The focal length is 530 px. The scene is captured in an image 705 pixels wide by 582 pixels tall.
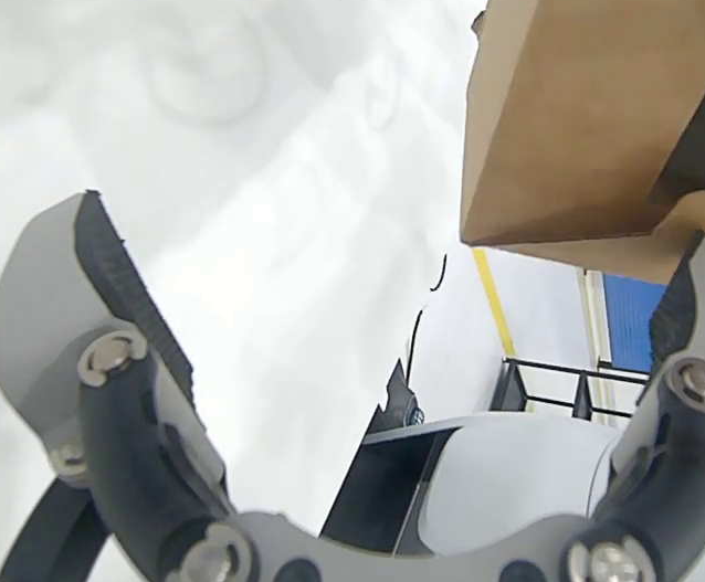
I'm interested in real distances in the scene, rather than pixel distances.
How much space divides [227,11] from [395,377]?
0.807 meters

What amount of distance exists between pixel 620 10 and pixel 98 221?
10.7cm

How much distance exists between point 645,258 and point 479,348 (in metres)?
2.262

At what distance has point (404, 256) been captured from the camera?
19.00 inches

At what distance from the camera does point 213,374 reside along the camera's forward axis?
0.988 ft

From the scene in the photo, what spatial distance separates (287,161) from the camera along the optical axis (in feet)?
1.077

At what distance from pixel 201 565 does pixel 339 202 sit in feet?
1.100

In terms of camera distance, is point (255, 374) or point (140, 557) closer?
point (140, 557)

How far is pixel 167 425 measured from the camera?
0.279 feet

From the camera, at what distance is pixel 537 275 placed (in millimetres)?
2990

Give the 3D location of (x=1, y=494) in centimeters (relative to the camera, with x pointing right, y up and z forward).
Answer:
(-12.8, -7.4, 21.5)

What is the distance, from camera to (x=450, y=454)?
63.3 centimetres

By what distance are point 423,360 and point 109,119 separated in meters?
1.748

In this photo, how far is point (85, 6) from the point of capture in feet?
0.683

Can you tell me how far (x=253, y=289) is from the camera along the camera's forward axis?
1.044ft

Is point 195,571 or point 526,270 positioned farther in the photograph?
point 526,270

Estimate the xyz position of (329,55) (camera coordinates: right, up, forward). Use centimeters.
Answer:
(-1.7, 15.9, 34.6)

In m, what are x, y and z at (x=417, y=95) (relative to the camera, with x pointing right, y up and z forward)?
(0.058, 0.178, 0.463)

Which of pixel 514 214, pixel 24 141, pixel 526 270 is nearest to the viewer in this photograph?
pixel 514 214

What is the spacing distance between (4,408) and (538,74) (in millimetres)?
217

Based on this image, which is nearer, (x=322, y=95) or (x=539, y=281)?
(x=322, y=95)

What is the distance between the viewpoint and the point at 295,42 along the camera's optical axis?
1.037ft

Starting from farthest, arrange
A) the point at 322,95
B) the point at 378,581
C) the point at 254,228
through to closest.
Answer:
the point at 322,95 → the point at 254,228 → the point at 378,581
